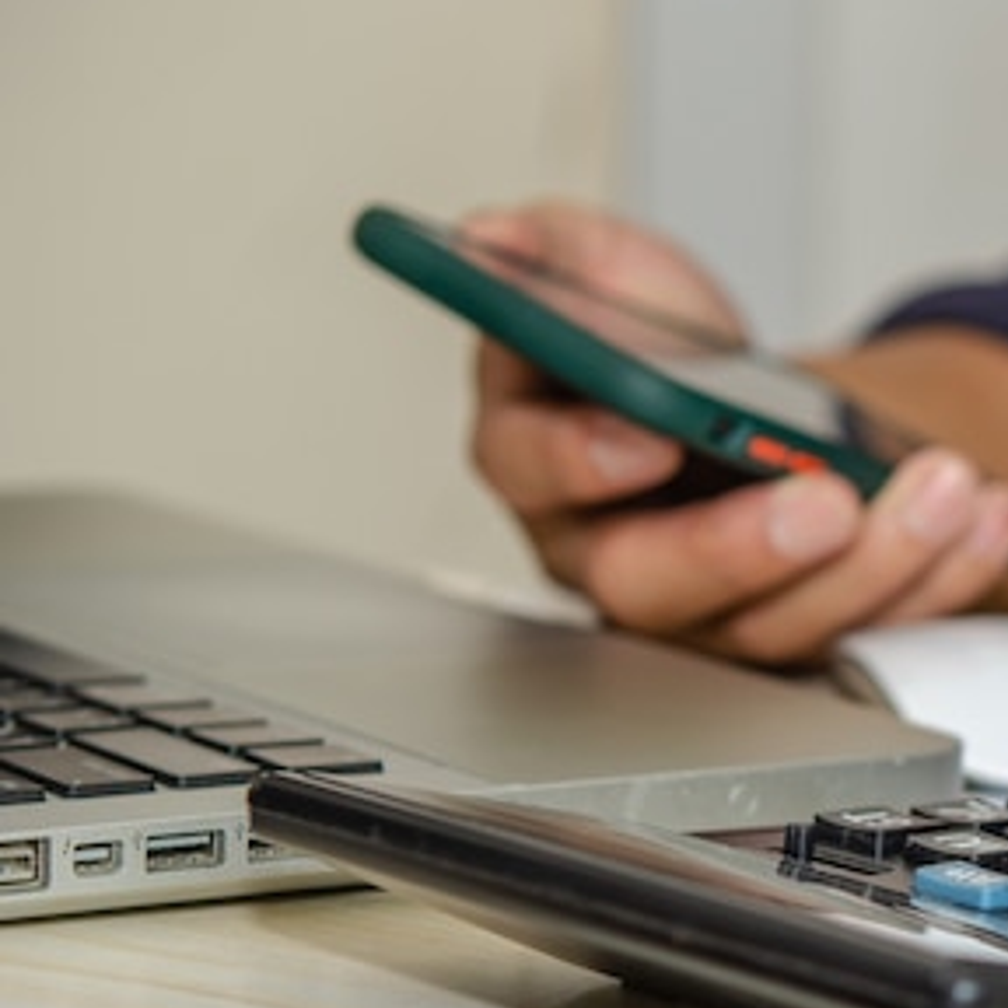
How far is the smartphone at (659, 369) from where the picture was taken? Answer: The camera is 77 centimeters from the smartphone at (659, 369).
Roughly how far is the smartphone at (659, 369) from the surface at (999, 992) in the actual scene? Answer: Just about 29 centimeters.
The laptop key at (169, 757) is how far from the camera? Answer: Approximately 62 centimeters.
how far apart the surface at (180, 904) and the surface at (337, 817) Answer: 6 centimeters or so.
Depth-wise, how much farther is the surface at (180, 904) than the surface at (999, 992)? Answer: The gap is 11 centimeters.
